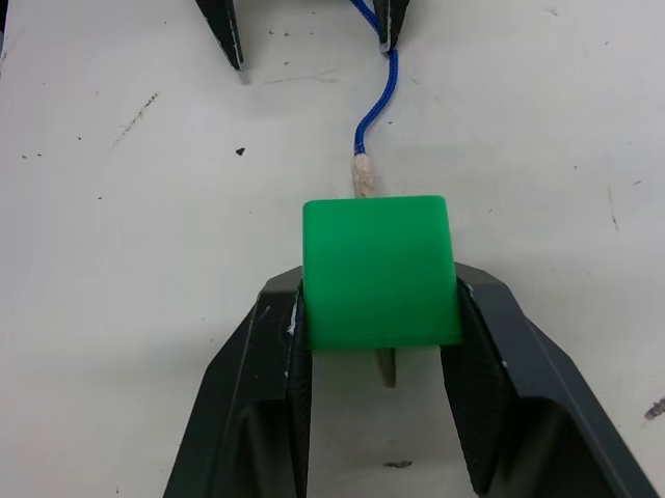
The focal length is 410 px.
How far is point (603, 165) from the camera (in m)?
0.107
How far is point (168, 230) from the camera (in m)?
0.105
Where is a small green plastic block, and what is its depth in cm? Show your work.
Pixel: (379, 284)
Opposite edges: (304, 276), (454, 269)
Span in pixels = sqrt((454 - 304)^2 + (276 - 269)^2) = 150 px
True span ≈ 2.8 cm
Distance = focal length * true span / span in pixels = 410 * 2.8 / 150 = 7.7 cm
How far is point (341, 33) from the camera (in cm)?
12.2
